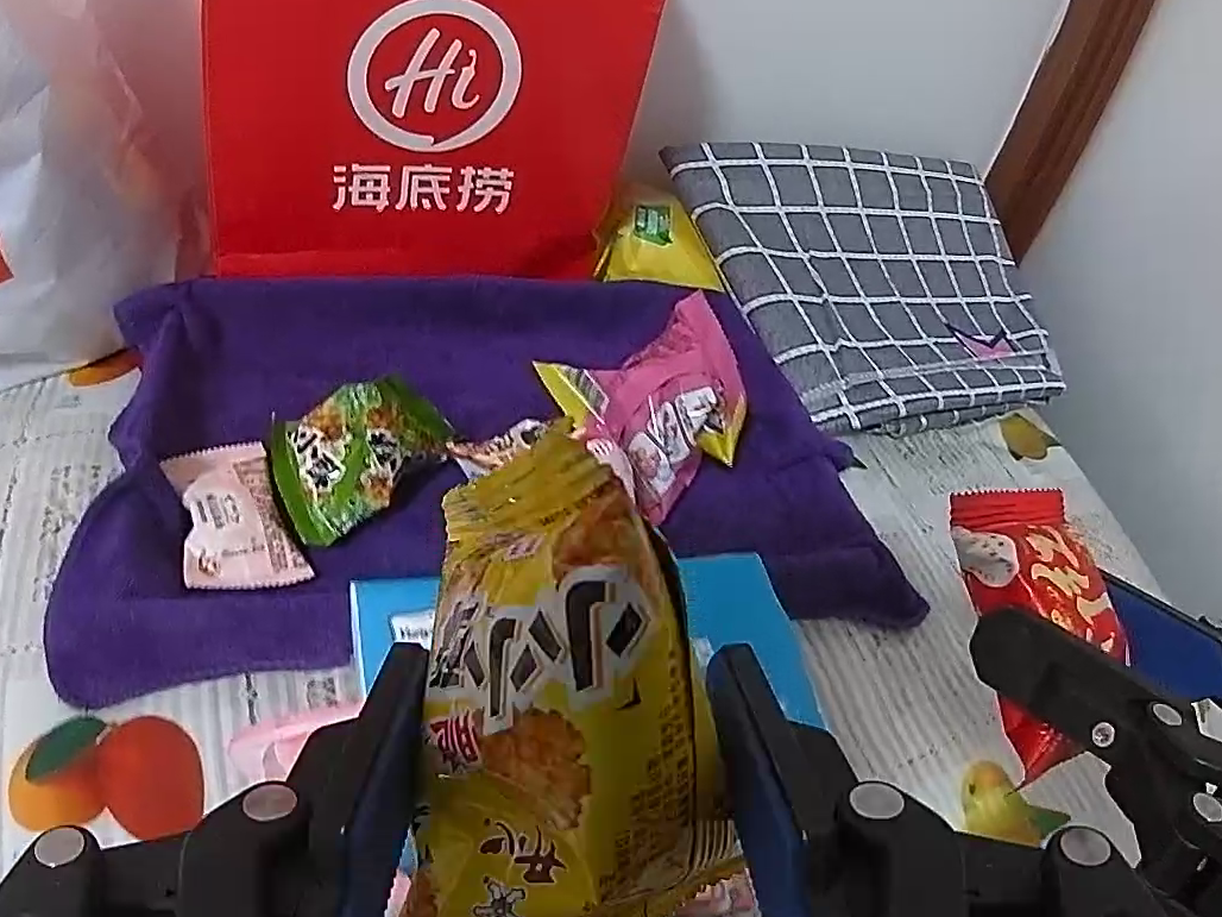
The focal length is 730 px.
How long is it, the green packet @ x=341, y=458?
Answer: 77 millimeters
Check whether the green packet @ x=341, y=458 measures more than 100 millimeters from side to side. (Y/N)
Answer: N
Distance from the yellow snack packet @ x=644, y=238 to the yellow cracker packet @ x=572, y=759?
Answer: 413 millimeters
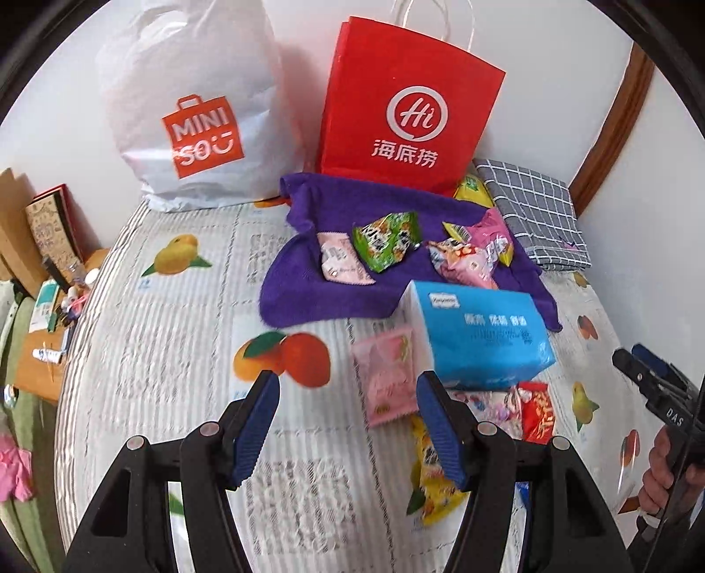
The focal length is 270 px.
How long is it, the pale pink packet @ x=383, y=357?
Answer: 67 millimeters
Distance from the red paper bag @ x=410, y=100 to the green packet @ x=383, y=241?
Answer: 196 millimeters
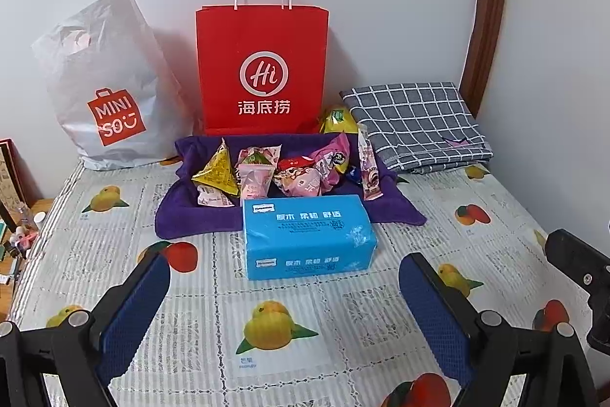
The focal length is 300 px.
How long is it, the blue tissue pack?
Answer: 149 millimeters
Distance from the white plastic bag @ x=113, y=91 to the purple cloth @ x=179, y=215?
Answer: 237 millimeters
